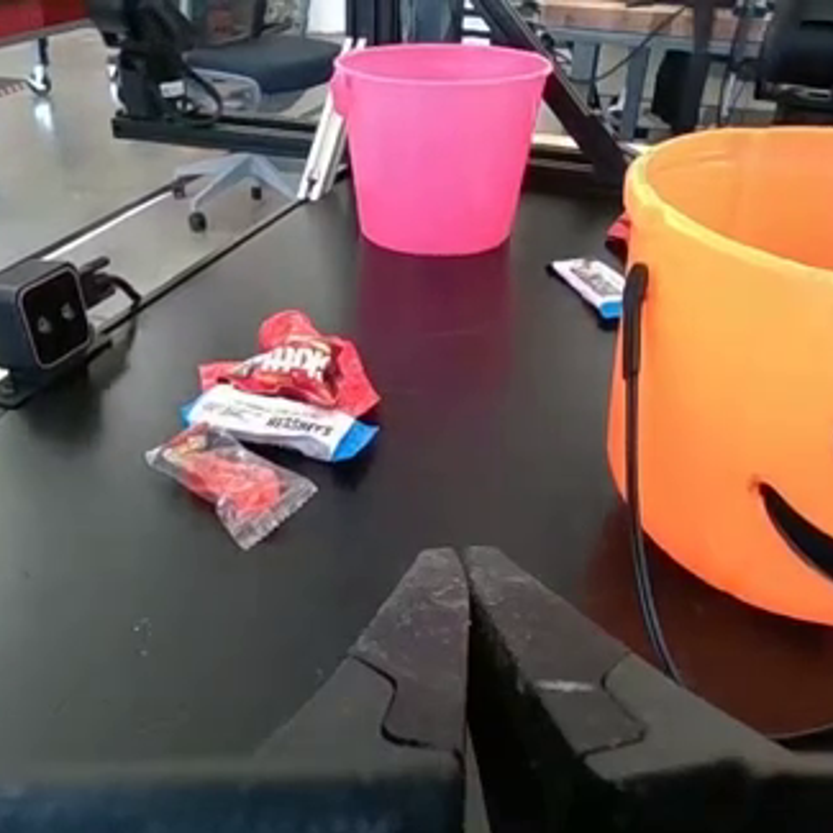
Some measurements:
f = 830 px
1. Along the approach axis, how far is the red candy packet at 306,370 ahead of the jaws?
Roughly 28.9 cm ahead of the tips.
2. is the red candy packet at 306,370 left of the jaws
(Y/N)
Y
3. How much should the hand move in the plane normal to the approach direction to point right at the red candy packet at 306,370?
It's 4.2 cm to the left and 4.5 cm down in the gripper's frame.
